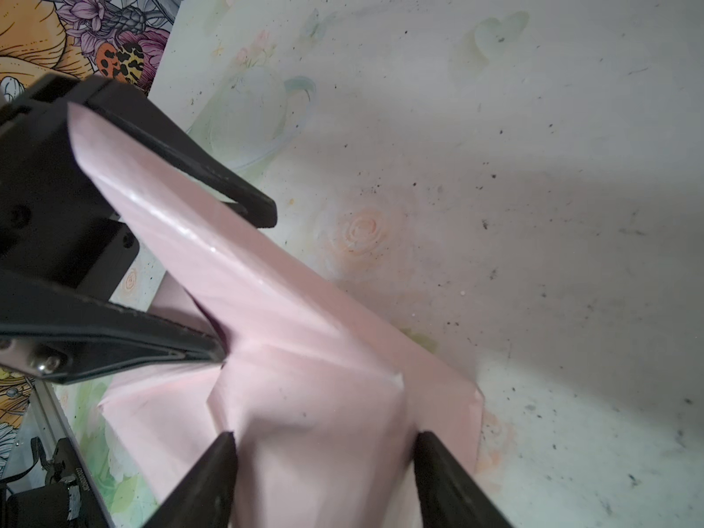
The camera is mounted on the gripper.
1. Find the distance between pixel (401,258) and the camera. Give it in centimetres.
Depth: 22.0 cm.
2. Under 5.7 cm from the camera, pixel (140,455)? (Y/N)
N
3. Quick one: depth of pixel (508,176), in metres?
Depth: 0.199 m.
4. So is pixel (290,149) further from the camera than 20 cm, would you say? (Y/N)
Y
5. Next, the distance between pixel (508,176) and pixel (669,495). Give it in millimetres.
The distance is about 163 mm.
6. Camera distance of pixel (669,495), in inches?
Somewhere near 5.3 in.
